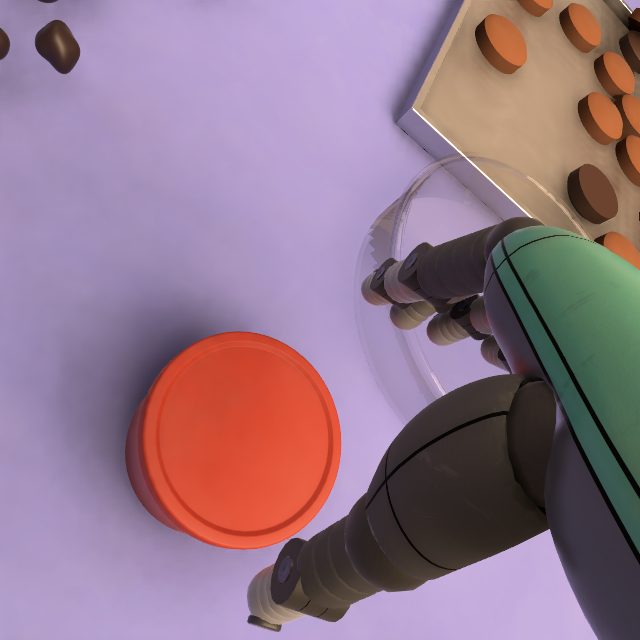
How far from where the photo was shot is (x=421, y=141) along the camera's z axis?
0.45m

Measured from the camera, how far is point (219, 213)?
336 millimetres

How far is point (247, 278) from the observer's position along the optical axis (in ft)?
1.09

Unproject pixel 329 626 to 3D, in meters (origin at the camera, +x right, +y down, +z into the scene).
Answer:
(0.005, 0.161, 0.291)

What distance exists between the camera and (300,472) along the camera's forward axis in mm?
251

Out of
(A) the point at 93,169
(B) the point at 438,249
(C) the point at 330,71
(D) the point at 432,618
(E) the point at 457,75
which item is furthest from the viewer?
(E) the point at 457,75

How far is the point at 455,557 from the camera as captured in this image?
0.10 m

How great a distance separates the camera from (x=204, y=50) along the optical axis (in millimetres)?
370

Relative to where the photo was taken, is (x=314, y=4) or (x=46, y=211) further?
(x=314, y=4)

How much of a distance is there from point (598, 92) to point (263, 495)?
65.3 cm

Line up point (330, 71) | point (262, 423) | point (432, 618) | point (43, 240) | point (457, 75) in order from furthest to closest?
point (457, 75) > point (330, 71) > point (432, 618) > point (43, 240) > point (262, 423)

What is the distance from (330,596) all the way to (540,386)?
75 millimetres

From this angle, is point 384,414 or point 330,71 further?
point 330,71

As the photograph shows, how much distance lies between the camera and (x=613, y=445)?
77 millimetres

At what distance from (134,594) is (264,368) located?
11.7cm

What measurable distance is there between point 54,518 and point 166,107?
0.24 metres

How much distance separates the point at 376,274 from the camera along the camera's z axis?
8.28 inches

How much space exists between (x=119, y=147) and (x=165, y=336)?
0.11m

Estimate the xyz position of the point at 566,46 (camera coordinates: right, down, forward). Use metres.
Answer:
(0.292, -0.323, 0.654)

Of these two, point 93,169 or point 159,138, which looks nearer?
point 93,169

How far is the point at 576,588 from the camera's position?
0.08 metres

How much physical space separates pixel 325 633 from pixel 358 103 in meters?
0.37

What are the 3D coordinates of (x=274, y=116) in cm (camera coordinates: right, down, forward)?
(-3.2, -14.1, 38.4)
